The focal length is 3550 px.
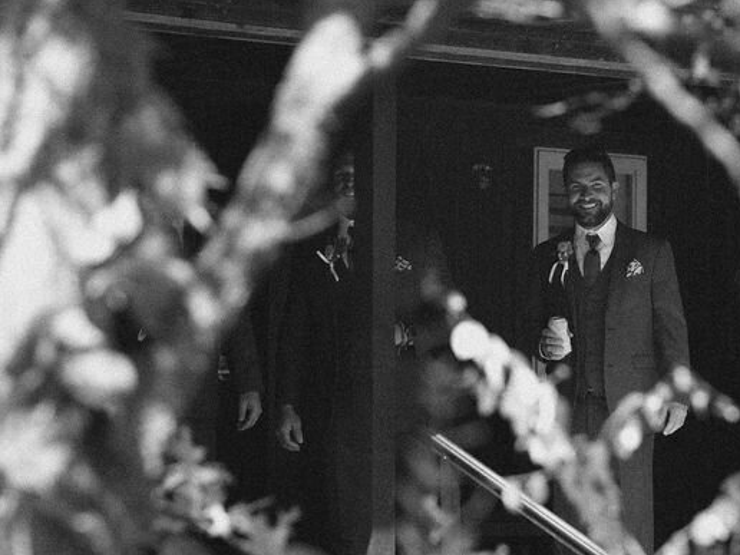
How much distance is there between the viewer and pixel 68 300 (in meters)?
3.72

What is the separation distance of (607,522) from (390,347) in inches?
223

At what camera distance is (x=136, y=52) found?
3922 millimetres

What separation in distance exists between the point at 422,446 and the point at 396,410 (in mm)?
228

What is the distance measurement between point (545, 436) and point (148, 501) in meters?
3.50

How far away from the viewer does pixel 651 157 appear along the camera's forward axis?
1862 centimetres

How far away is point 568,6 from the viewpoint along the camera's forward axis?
14.8ft

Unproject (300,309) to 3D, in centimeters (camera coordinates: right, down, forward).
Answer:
(-29, 13, 1499)

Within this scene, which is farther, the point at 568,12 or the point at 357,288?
the point at 357,288

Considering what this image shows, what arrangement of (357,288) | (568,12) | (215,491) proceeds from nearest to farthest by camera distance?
(568,12)
(215,491)
(357,288)

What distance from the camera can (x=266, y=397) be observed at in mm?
15884

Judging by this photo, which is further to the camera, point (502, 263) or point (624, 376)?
point (502, 263)

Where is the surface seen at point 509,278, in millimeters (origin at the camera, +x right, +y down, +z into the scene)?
(712, 7, 18073)

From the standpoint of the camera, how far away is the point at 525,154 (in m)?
18.0

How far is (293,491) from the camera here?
1537 cm

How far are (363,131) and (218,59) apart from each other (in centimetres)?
157

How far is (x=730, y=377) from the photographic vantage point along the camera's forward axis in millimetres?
17935

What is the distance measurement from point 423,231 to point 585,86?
46.7 inches

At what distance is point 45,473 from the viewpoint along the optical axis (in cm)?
355

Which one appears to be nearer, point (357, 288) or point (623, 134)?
point (357, 288)

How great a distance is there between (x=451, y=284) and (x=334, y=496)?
7.26ft

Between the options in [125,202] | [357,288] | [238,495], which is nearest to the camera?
[125,202]

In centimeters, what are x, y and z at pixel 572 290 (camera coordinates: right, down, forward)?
(87, 6, 1528)
